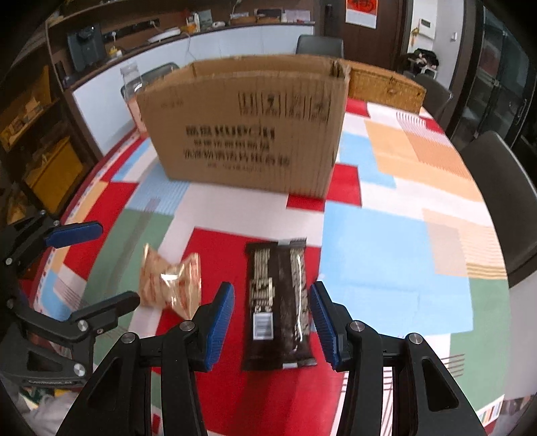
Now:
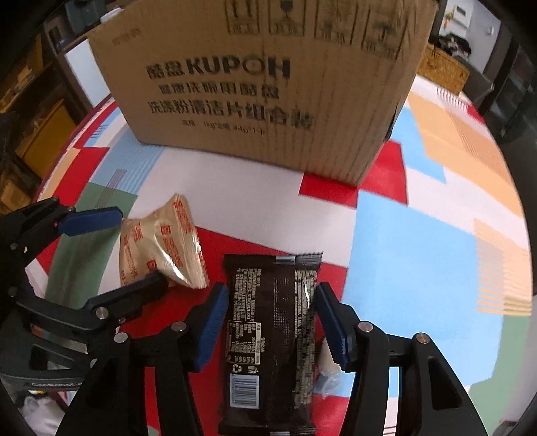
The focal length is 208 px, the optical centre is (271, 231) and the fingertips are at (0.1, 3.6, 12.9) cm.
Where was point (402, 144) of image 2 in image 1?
[358, 166]
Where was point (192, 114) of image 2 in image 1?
[215, 160]
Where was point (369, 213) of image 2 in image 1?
[333, 215]
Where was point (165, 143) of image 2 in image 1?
[193, 179]
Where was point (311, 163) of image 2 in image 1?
[292, 187]
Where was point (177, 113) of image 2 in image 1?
[204, 159]
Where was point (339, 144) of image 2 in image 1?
[305, 173]
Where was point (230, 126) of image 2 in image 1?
[240, 167]
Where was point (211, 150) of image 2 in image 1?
[228, 182]
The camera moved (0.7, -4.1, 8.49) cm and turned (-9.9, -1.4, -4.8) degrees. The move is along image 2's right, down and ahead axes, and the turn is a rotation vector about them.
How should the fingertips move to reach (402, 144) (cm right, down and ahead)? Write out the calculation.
Match in image 1: (358, 166)
Lens distortion: too large to triangulate
Depth: about 18.1 cm
Right of the camera: about 14.5 cm
Down from the camera: about -9.6 cm
From the fingertips = (right, down, depth) - fingertips = (14.5, -9.6, 18.1) - (0.1, 3.6, 12.9) = (14.4, -13.2, 5.2) cm
Between the fingers? no
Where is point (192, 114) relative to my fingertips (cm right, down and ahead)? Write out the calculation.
Match in image 1: (215, 160)
Lens distortion: too large to triangulate
Depth: about 13.0 cm
Right of the camera: about -5.9 cm
Down from the camera: about -8.8 cm
From the fingertips = (right, down, depth) - fingertips = (-5.9, -8.8, 13.0) - (0.1, 3.6, 12.9) = (-6.0, -12.4, 0.1) cm
Between the fingers? no
